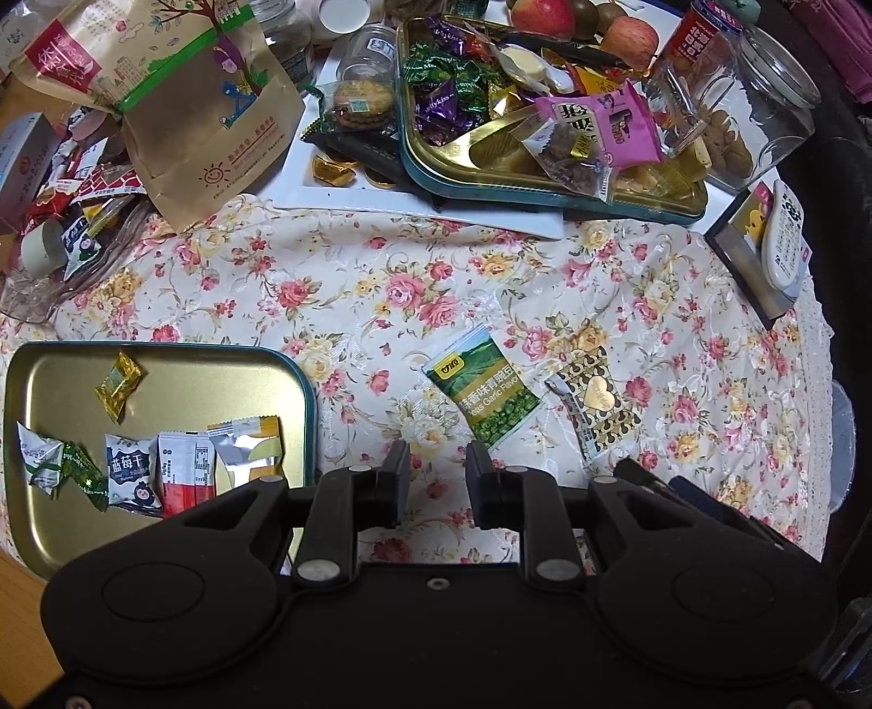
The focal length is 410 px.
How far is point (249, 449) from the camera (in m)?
0.24
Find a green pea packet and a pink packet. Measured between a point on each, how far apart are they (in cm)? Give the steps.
Green pea packet: pixel (483, 395), depth ≈ 27.2 cm
Pink packet: pixel (605, 126), depth ≈ 26.4 cm
Offset in the image plane ≈ 23.0 cm
Depth offset = 27.2 − 26.4 = 0.8 cm
Distance = √(offset in the image plane² + depth offset²) = √(23.0² + 0.8²) = 23.0 cm
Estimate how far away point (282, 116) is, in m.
0.28
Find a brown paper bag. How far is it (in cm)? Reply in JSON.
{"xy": [207, 109], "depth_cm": 22.2}
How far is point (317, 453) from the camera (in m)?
0.26
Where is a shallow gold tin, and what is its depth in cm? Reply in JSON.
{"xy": [217, 382], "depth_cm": 26.1}
